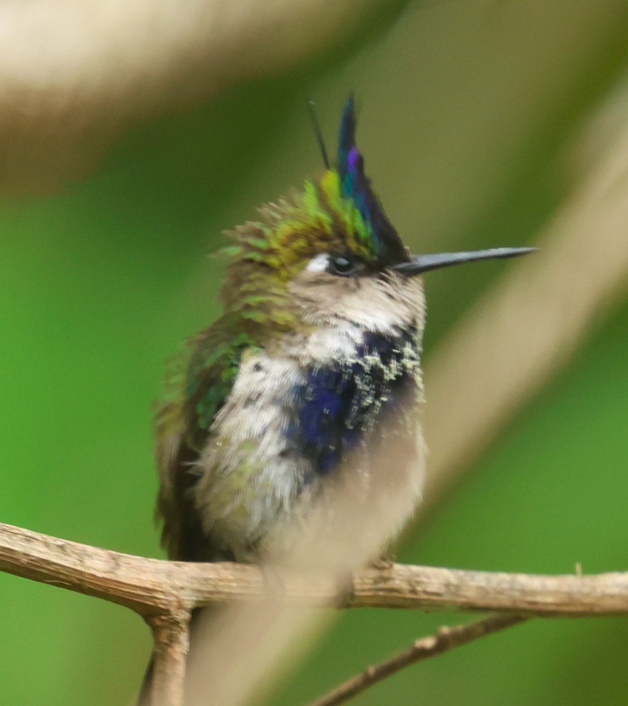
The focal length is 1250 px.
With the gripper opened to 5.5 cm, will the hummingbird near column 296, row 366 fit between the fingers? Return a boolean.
True
